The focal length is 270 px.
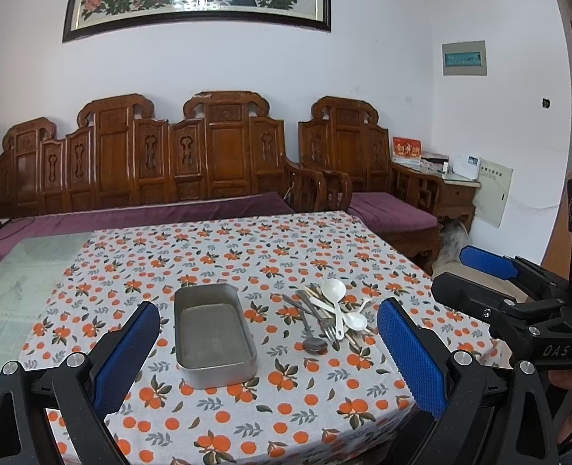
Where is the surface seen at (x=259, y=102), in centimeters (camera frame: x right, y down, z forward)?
(-15.6, -79.2, 150.3)

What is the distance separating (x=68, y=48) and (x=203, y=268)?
1755 mm

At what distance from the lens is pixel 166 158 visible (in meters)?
1.421

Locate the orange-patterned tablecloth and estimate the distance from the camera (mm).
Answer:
(269, 257), 736 mm

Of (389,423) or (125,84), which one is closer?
(389,423)

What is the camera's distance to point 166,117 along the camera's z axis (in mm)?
1410

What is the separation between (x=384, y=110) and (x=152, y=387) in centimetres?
210.8

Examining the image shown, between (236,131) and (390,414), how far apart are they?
1557 mm

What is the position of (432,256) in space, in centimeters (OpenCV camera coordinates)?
(88.1, 14.5, 145.0)

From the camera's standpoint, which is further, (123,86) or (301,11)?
(301,11)

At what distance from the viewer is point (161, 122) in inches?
54.06

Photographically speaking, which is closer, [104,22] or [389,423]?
[389,423]

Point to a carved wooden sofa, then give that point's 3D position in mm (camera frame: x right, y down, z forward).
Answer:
(181, 165), at (-606, -391, 1455)

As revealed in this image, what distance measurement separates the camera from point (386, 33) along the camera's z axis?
5.095ft

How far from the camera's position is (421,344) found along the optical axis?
82 millimetres

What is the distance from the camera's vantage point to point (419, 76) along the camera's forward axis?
1770 millimetres

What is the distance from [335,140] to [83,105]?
167.5 cm

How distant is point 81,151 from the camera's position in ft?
4.070

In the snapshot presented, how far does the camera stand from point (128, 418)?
0.887 feet

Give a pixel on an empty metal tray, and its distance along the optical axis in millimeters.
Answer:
(214, 334), 462 millimeters
